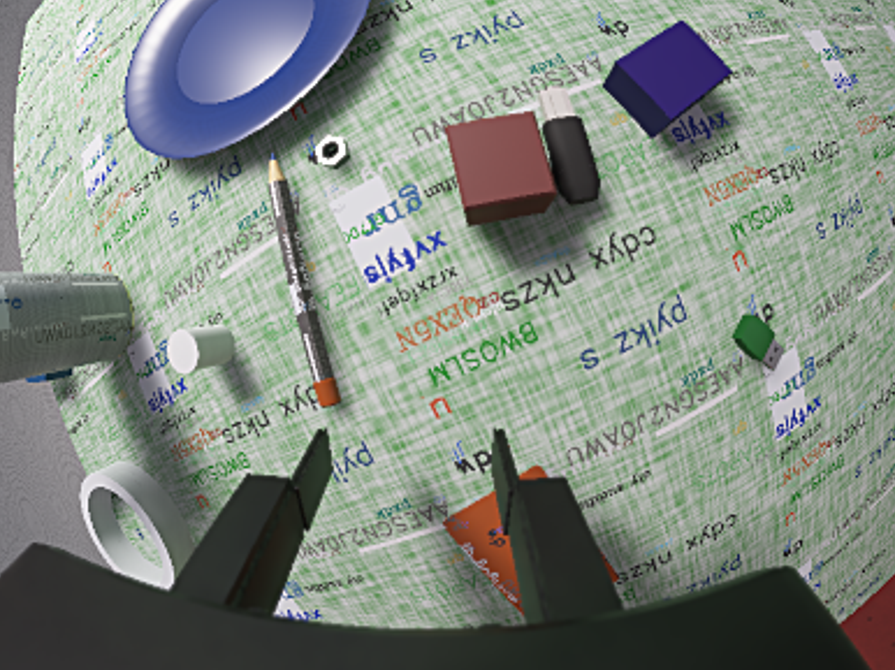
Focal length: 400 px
Input: How far do I need to slide sideways to line up with the can in cm? Just the number. Use signs: + is right.
Output: -17.3
Input: Check the distance from my fingertips to the cap. Answer in cm. Just the number.
Output: 10.0
Input: What's the along-axis gap between the gripper tips and the pencil in cm? Just the number.
Output: 4.4
Input: How far left or right of the fingertips is the nut in cm? Just the number. Count right as positive.
Output: -3.9
Input: Does the pencil lie on the left-hand or right-hand side of the gripper?
Output: left
Input: Distance from the jaw tips to the plug along the approach axis in cm? Just the number.
Output: 3.6
Input: Tell me whether the plug is left or right of the end effector.
Output: right
